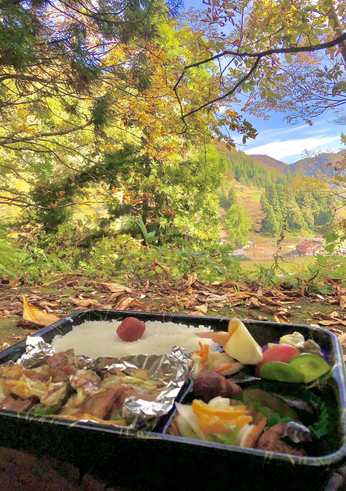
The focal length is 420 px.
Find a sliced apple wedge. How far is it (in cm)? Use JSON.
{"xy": [242, 344], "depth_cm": 32.5}
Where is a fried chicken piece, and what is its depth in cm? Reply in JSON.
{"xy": [276, 442], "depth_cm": 22.9}
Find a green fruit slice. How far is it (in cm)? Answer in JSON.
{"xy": [281, 372], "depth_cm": 29.4}
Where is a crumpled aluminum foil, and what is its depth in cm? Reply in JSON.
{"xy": [129, 365], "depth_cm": 31.6}
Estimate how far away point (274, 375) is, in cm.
29.7
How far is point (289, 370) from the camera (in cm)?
29.2
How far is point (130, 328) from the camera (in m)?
0.382
